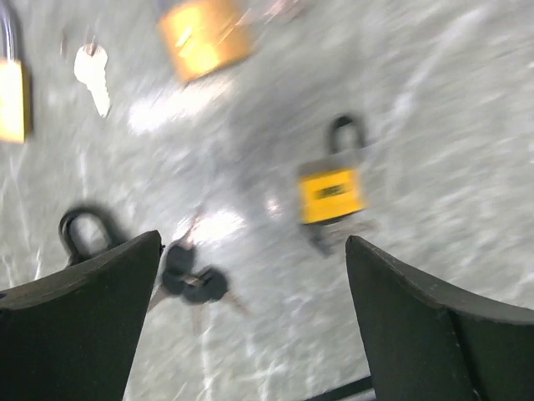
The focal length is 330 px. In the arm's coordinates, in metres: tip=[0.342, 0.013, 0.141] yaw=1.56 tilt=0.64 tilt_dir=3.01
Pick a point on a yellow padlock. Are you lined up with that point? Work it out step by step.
Yellow padlock: pixel (329, 180)
Going straight down, the gripper lands at: (245, 185)
Offset right in the picture ≈ 0.065 m
Offset up in the picture ≈ 0.010 m
Picture right, in the arm's axes = (cos(yaw), sin(yaw)) = (cos(1.56), sin(1.56)) = (0.011, 1.000)
Picture up, in the arm's axes = (-sin(yaw), cos(yaw)) = (-1.000, 0.011)
Move = offset right × picture right + offset up × picture up = 0.065 × (0.011, 1.000) + 0.010 × (-1.000, 0.011) = (-0.009, 0.065) m
New position = tip + move = (0.342, 0.013) + (-0.009, 0.065) = (0.333, 0.078) m
Distance to move = √((-0.009)² + 0.065²) = 0.066 m
Lined up (within 0.02 m)? 0.066 ≥ 0.02, so no
